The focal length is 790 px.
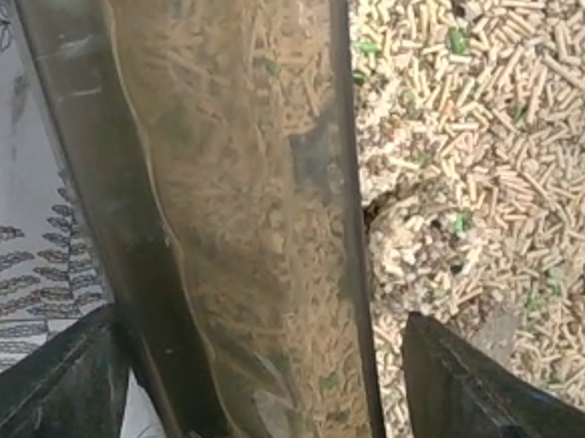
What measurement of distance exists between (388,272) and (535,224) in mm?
48

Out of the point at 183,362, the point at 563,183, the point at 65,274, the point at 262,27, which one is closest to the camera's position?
the point at 262,27

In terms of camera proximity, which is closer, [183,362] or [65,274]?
[183,362]

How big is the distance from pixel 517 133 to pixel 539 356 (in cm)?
7.1

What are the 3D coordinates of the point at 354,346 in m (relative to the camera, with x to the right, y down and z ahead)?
(0.009, 0.019, 0.116)

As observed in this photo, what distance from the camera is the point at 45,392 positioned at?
99 millimetres

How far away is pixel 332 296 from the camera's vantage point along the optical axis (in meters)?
0.112

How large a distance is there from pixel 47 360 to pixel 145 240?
2.3 cm

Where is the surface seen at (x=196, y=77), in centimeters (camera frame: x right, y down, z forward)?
(-1.3, -1.8, 10.3)

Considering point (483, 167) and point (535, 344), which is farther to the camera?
point (535, 344)

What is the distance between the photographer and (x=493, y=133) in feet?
0.658

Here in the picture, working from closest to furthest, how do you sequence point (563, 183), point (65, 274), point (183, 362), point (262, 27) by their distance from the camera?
point (262, 27), point (183, 362), point (65, 274), point (563, 183)

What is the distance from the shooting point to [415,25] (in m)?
0.185

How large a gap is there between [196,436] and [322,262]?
0.157ft

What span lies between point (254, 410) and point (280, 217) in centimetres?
3.8

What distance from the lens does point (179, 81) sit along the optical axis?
10.4 centimetres

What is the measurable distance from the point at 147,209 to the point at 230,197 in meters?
0.015

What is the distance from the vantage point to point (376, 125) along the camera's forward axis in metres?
0.189

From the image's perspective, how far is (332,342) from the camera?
4.53 inches

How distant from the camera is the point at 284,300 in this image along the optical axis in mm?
113

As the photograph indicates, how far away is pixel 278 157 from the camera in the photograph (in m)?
0.104

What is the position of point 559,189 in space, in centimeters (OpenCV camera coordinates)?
(7.2, -0.8, 21.5)

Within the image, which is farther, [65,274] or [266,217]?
[65,274]
